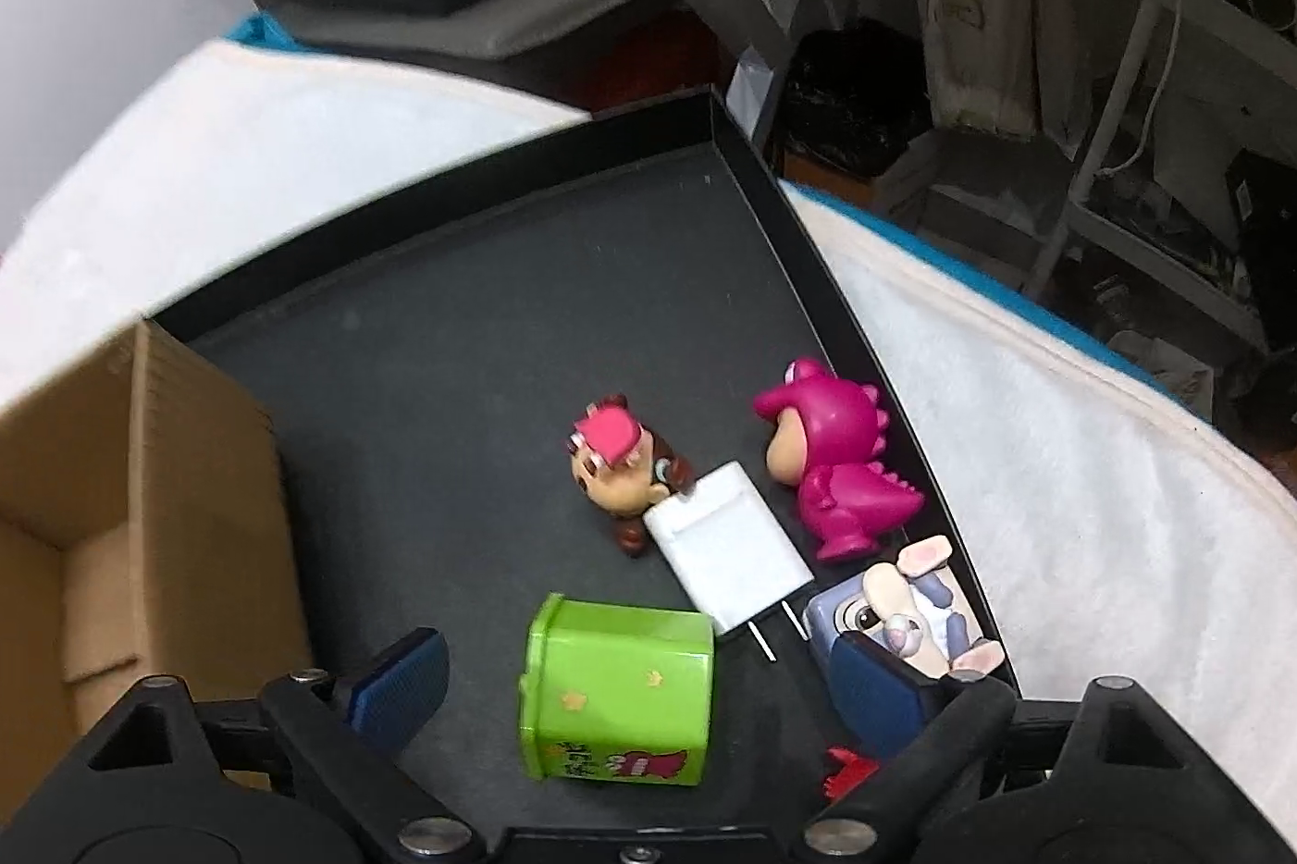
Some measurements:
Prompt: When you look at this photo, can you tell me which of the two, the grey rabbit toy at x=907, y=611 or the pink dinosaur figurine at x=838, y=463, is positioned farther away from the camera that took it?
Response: The pink dinosaur figurine sits farther back.

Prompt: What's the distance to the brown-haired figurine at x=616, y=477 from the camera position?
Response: It's 21.3cm away.

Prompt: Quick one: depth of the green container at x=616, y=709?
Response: That's 16.9cm.

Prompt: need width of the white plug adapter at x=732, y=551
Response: Close to 3.6cm.

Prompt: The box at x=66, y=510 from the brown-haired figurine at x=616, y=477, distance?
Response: roughly 25.7cm

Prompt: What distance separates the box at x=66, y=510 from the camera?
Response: About 23.5cm.

